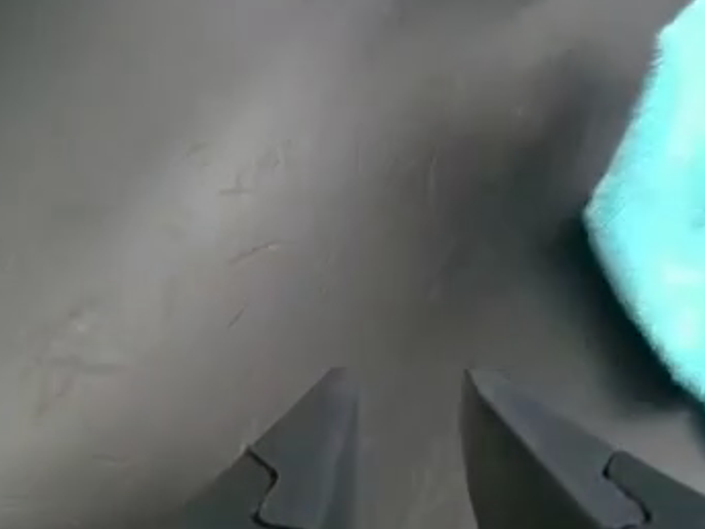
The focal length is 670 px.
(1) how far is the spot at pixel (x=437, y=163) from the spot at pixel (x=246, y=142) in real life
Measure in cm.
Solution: 7.4 centimetres
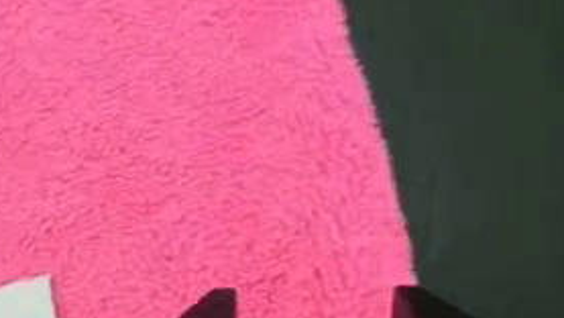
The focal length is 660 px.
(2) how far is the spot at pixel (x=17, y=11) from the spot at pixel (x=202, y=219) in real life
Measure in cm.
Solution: 7.3 centimetres
